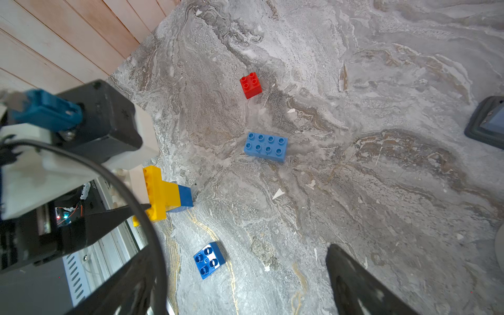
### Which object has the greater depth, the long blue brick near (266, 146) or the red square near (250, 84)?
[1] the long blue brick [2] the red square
[2] the red square

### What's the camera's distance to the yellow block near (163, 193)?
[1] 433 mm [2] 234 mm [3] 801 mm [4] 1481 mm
[2] 234 mm

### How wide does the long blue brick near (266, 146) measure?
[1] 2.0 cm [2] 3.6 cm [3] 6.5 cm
[2] 3.6 cm

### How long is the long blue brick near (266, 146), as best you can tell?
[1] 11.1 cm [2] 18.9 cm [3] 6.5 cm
[3] 6.5 cm

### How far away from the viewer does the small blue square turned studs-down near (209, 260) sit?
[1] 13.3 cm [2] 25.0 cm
[2] 25.0 cm

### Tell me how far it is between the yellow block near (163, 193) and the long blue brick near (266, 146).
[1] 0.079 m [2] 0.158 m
[2] 0.158 m

